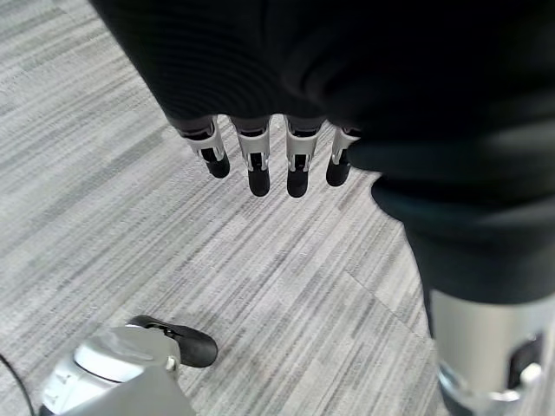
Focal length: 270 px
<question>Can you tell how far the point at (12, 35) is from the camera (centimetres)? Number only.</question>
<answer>56.2</answer>
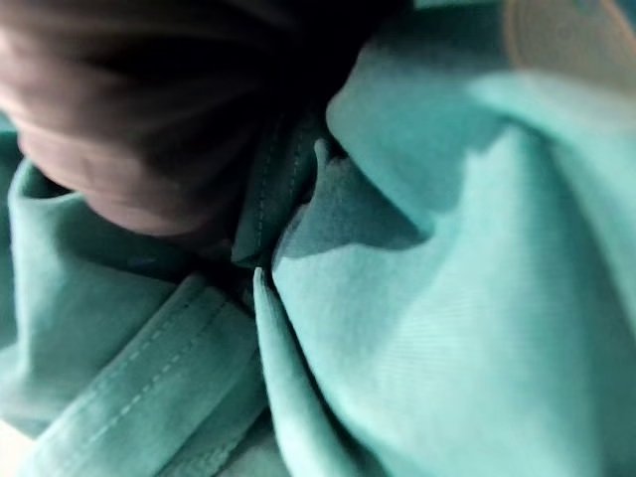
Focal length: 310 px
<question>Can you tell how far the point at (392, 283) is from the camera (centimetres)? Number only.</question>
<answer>6.5</answer>
